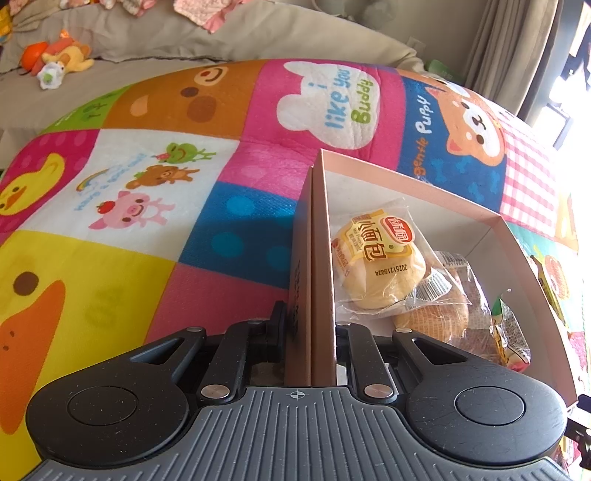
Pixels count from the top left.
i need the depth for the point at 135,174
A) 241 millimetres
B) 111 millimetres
A
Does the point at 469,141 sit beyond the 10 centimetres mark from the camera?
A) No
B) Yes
B
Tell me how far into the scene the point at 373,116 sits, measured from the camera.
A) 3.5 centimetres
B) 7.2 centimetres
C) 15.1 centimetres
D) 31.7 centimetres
D
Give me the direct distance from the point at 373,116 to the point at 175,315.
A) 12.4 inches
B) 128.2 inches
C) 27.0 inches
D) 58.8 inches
A
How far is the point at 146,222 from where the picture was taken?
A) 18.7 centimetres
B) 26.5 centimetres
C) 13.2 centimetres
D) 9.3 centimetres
A
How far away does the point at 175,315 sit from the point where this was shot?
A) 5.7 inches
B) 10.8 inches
A
